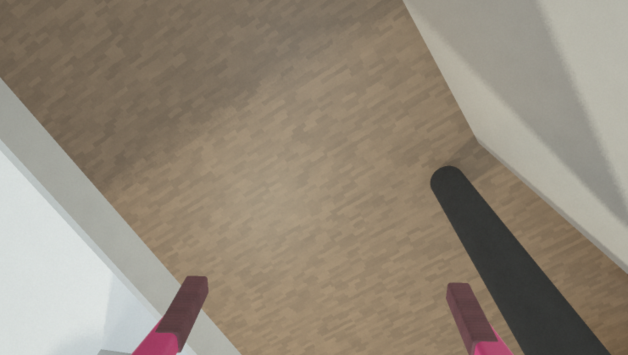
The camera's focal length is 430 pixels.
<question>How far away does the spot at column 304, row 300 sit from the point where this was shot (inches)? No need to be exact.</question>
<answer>50</answer>
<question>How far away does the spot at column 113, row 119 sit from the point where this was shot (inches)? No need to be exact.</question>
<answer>43</answer>
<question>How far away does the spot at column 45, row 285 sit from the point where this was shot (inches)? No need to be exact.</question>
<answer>8</answer>
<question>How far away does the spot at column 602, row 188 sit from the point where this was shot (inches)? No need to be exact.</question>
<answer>18</answer>
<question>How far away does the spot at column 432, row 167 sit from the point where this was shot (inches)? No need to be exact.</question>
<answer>43</answer>
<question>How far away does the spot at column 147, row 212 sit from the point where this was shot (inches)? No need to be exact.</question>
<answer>47</answer>
